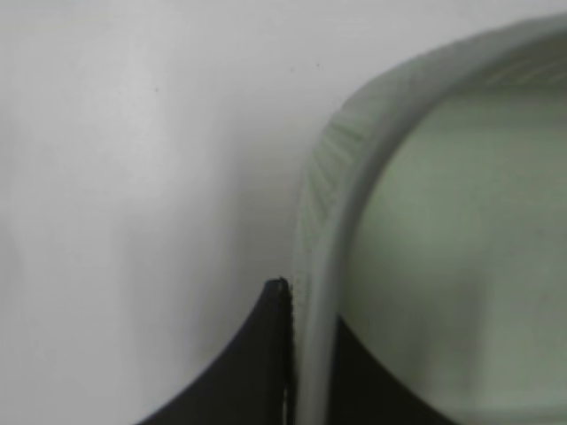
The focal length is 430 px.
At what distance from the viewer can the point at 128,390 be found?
224mm

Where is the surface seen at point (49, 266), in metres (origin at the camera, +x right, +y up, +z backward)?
(-0.109, -0.032, -0.204)

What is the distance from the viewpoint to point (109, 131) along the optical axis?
7.82 inches

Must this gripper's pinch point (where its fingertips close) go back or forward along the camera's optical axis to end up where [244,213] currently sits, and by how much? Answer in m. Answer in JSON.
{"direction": "forward", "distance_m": 0.099}

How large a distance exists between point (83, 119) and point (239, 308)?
0.387 ft

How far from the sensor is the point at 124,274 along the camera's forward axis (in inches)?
8.35

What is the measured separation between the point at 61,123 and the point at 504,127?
0.19 metres

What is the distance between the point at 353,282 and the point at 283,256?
49mm

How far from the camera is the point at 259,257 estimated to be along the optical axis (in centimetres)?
22.4

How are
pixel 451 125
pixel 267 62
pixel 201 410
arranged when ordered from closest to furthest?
pixel 201 410 → pixel 451 125 → pixel 267 62

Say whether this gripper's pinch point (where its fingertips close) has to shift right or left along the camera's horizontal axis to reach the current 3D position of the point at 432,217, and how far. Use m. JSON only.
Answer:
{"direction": "right", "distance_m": 0.060}

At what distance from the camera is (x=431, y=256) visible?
0.19 m

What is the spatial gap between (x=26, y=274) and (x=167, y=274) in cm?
6.3

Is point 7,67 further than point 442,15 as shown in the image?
No

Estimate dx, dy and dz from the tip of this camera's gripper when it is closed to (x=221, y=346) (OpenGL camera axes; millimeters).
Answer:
(-35, -43, -109)

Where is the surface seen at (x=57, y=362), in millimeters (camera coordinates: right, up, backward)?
(-110, -80, -213)

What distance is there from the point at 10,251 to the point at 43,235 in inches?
0.63

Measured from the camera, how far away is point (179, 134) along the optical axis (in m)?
0.20

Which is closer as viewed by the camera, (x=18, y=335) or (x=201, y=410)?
(x=201, y=410)

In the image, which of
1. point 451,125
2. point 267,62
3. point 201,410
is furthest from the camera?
point 267,62

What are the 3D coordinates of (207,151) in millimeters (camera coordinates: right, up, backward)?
(-36, 22, -209)

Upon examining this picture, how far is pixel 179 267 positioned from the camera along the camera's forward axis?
0.712 ft

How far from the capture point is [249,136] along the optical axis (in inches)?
8.34

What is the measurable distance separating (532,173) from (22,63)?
0.725ft

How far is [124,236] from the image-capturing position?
20.9 centimetres

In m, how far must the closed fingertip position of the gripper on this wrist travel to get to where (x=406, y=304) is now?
0.09
